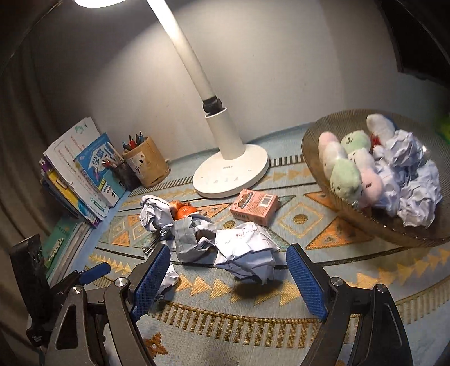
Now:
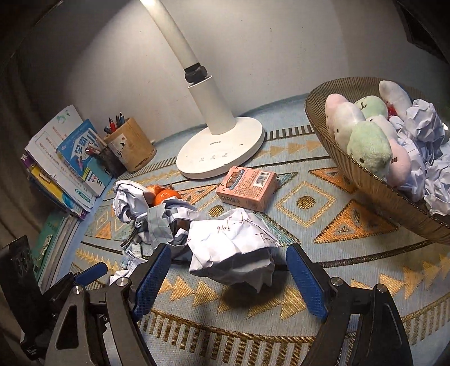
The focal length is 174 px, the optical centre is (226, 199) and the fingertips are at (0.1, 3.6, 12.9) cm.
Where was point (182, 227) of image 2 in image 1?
[204, 236]
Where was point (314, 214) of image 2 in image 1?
[306, 228]
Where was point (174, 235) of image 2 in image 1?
[198, 242]
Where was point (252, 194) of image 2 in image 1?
[259, 212]
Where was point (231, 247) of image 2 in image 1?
[246, 247]
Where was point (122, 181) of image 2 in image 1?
[149, 196]
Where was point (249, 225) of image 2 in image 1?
[258, 233]
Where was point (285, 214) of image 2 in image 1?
[283, 228]
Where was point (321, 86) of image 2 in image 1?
[319, 121]
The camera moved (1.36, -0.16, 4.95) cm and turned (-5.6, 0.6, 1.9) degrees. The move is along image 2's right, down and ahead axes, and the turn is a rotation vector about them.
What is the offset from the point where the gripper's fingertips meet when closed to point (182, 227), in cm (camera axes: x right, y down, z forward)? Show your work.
Match in image 1: (204, 236)
Lens distortion: small
Without the rotation = (204, 236) rotated by (5.6, -0.6, -1.9) degrees = (203, 219)
Parallax in x = 203 - 182 = 21 px
Pixels from centre = 203 - 226 = -23 px
Depth = (focal length * move right - pixels from centre * move ahead) / parallax = (174 * 1.36 - (-23) * 4.95) / 21 = (236.64 - (-113.85)) / 21 = 350.49 / 21 = 16.7 cm
Right of the camera = (x - centre x) * depth / focal length = (182 - 226) * 16.7 / 174 = -4.2 cm
Down from the camera = (y - centre y) * depth / focal length = (227 - 199) * 16.7 / 174 = 2.7 cm
From the fingertips = (right, down, depth) - fingertips = (-4.2, 2.7, 16.7) - (0.1, 3.6, 12.9) = (-4.3, -0.9, 3.8) cm
Between the fingers? no
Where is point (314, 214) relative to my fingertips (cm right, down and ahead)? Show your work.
Match in image 1: (306, 228)
Lens distortion: small
Without the rotation = (306, 228) rotated by (5.6, -0.6, -1.9) degrees = (304, 208)
Parallax in x = 304 - 314 = -10 px
Pixels from centre = 304 - 226 = 78 px
Depth = (focal length * move right - pixels from centre * move ahead) / parallax = (174 * 1.36 - 78 * 4.95) / (-10) = (236.64 - 386.1) / (-10) = -149.46 / (-10) = 14.9 cm
Right of the camera ~ 8.4 cm
Down from the camera ~ 1.4 cm
From the fingertips = (right, down, depth) - fingertips = (8.4, 1.4, 14.9) - (0.1, 3.6, 12.9) = (8.3, -2.2, 2.0) cm
Between the fingers? no
